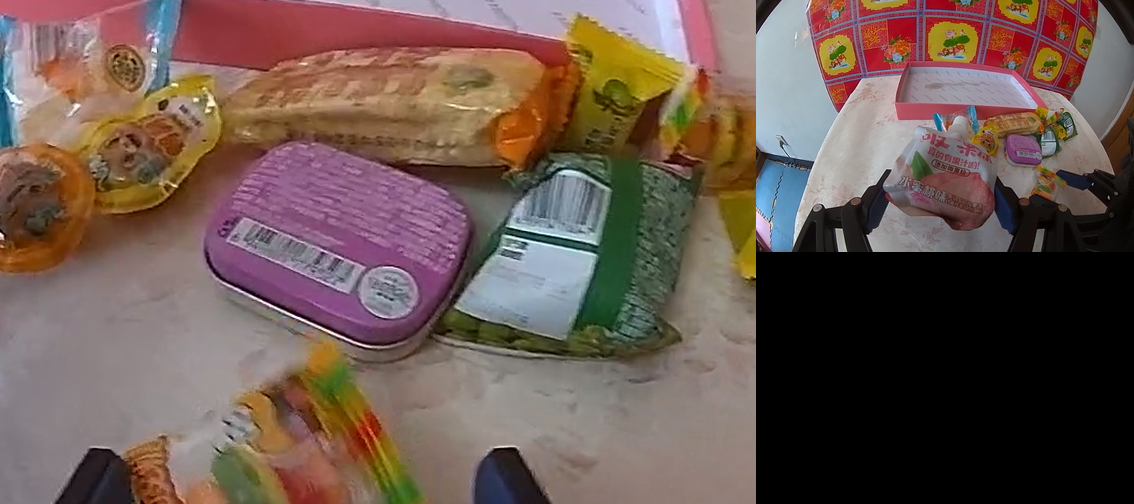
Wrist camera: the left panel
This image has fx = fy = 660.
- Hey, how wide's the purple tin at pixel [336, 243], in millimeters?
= 58
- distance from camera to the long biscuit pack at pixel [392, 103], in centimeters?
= 15.3
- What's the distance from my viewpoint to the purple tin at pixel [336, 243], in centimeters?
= 14.6
